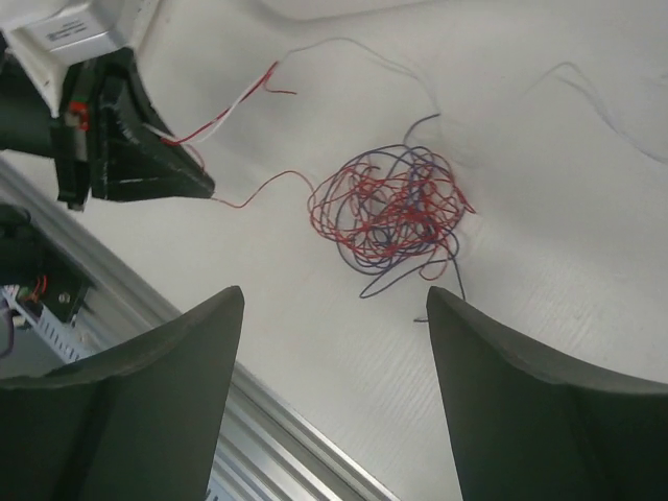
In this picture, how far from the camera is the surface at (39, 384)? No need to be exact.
0.06 metres
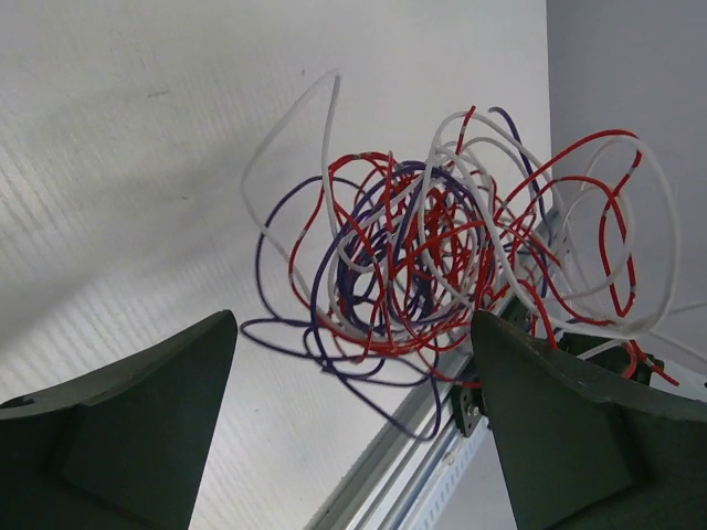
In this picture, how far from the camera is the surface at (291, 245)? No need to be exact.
0.25 metres
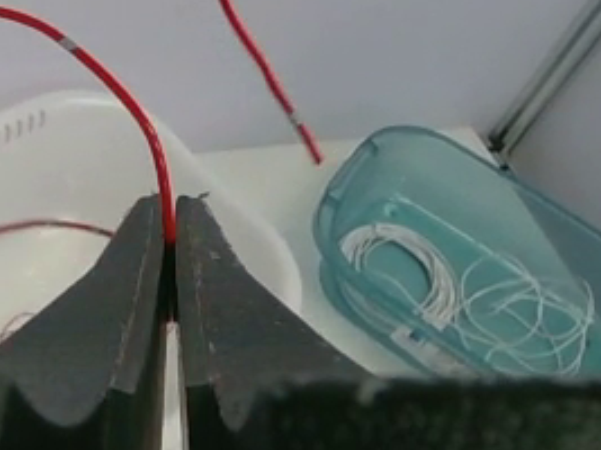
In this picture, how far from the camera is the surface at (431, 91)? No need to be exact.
1.03 metres
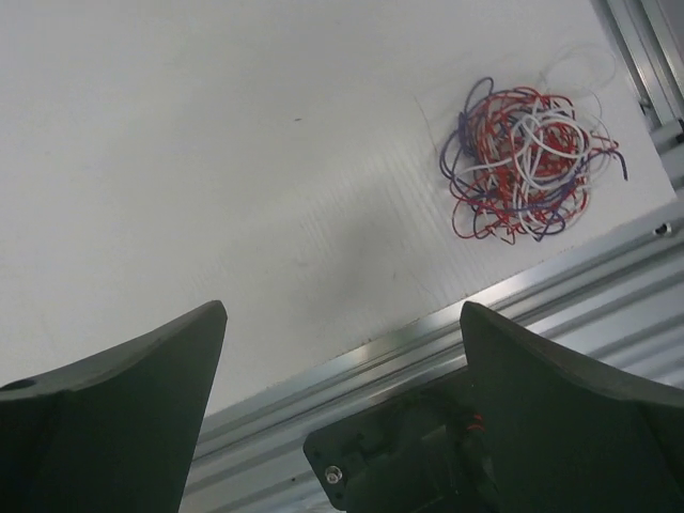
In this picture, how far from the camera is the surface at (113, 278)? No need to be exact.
0.34 metres
